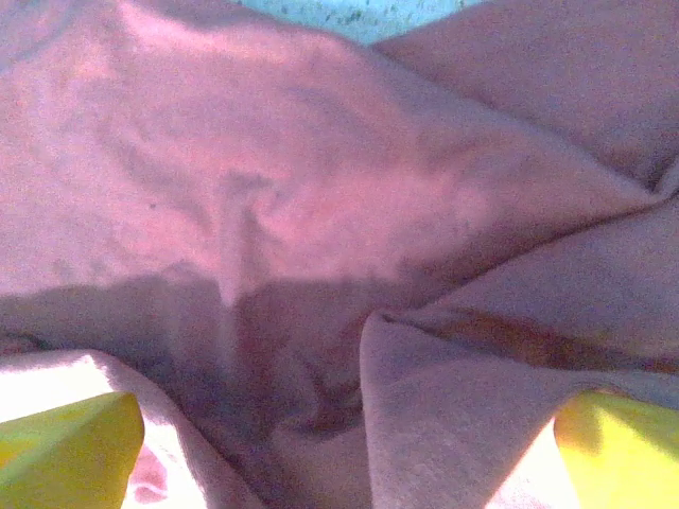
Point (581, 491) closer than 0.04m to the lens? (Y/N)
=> N
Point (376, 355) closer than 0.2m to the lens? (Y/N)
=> Y
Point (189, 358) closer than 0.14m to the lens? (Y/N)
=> N
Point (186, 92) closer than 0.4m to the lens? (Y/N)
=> Y
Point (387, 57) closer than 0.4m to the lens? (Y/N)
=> Y
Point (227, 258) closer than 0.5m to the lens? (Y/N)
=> Y
